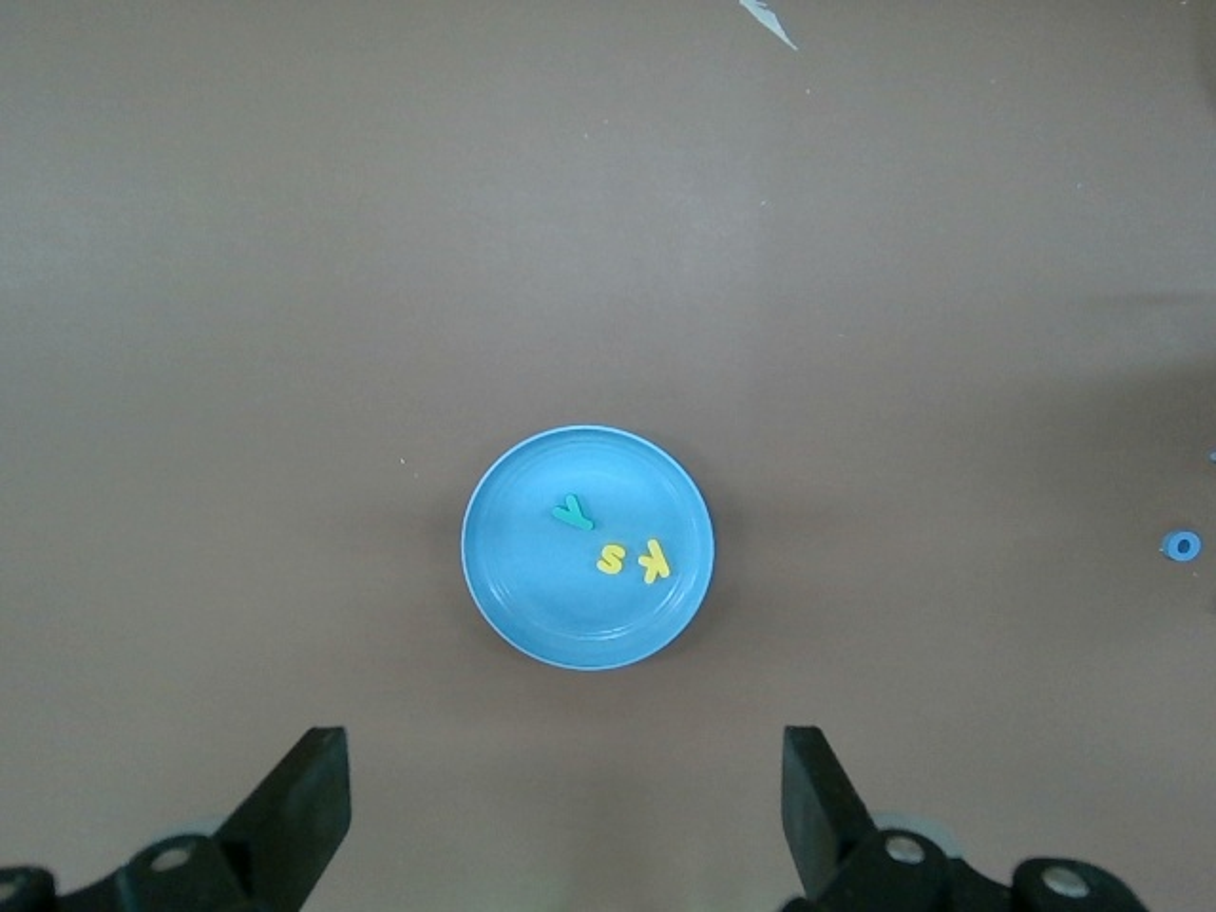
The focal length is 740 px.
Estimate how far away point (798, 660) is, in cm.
61.2
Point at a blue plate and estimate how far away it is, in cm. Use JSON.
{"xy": [589, 532], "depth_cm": 59.4}
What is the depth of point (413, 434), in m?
0.591
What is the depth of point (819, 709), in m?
0.619
